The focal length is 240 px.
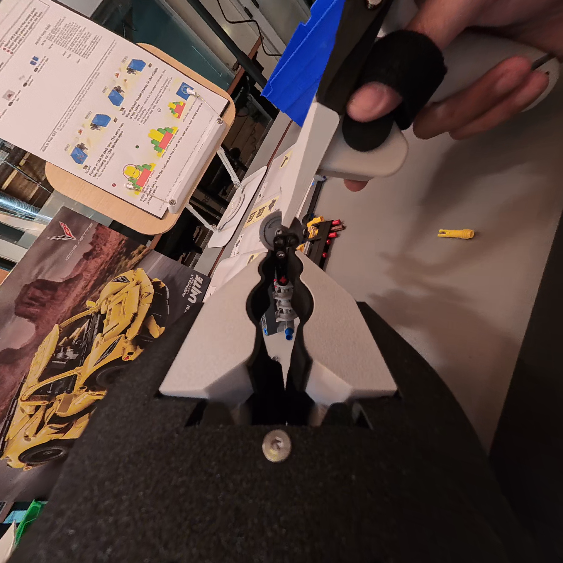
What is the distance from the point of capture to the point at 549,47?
0.12m

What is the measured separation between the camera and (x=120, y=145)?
0.45 meters

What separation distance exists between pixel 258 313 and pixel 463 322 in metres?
0.12

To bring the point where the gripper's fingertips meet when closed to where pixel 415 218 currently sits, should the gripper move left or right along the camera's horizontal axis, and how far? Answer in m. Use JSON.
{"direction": "right", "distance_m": 0.105}

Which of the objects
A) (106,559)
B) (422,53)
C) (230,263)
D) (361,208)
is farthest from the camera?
(230,263)

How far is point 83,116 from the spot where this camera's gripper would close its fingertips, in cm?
54.7

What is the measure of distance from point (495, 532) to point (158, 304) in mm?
468

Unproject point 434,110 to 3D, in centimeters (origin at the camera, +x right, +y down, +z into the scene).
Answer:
(8.9, -10.0, 13.8)

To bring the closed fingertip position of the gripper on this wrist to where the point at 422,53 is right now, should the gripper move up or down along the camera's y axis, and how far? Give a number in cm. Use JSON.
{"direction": "up", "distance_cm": 8.2}

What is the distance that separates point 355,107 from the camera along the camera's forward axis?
0.11 metres

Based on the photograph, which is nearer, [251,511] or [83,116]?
[251,511]

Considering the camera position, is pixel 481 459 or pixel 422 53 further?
pixel 422 53

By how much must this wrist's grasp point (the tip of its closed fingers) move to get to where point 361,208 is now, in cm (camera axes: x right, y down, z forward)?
(8.1, -5.9, 8.7)

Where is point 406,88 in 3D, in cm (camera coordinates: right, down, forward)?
(5.6, -8.7, 10.6)

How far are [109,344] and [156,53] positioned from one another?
0.56 m

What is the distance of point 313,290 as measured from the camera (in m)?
0.10

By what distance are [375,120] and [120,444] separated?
16.0 centimetres

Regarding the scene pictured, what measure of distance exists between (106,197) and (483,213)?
548mm

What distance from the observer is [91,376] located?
1.181 ft

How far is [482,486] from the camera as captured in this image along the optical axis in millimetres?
47

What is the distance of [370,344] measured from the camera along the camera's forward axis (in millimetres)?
78

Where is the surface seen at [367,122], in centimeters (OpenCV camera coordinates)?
(4.4, -8.1, 12.0)

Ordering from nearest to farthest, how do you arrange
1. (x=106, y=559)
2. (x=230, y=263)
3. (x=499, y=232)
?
(x=106, y=559)
(x=499, y=232)
(x=230, y=263)

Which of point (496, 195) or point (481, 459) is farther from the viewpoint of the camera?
point (496, 195)

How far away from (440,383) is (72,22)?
30.76 inches

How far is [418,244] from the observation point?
0.17 m

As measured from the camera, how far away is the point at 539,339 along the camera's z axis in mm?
93
